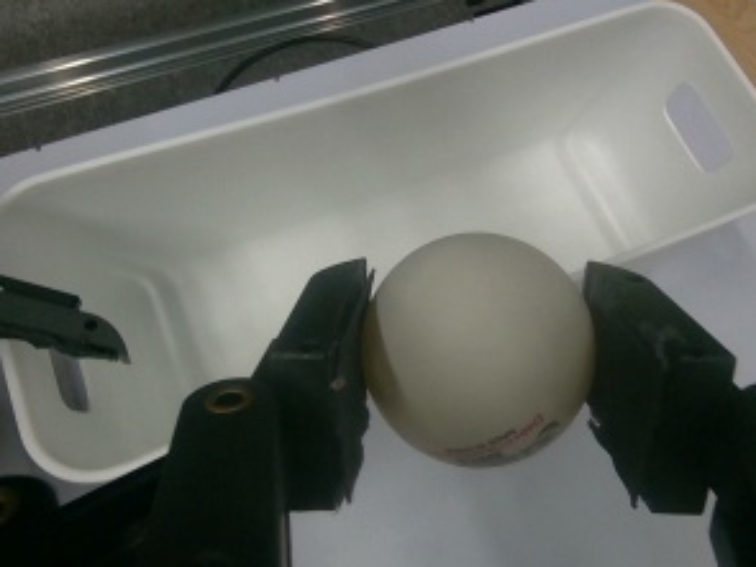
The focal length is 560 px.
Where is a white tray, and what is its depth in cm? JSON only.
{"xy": [588, 142], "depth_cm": 30.7}
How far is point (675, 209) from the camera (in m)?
0.273
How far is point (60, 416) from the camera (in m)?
0.164
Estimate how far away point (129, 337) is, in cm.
22.9
